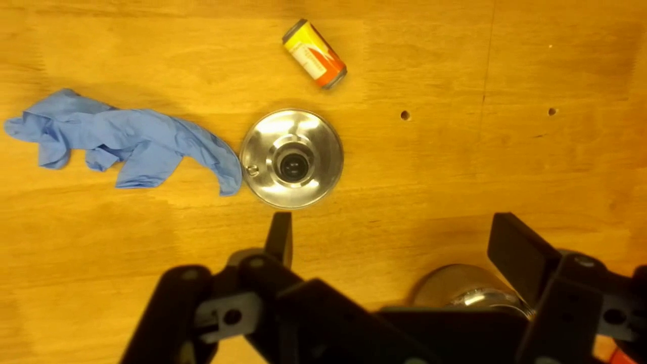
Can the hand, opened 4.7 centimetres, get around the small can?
yep
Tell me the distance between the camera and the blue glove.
30.8 centimetres
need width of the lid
9.3 centimetres
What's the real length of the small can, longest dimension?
5.5 centimetres
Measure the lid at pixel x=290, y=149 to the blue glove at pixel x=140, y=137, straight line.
12.5 centimetres
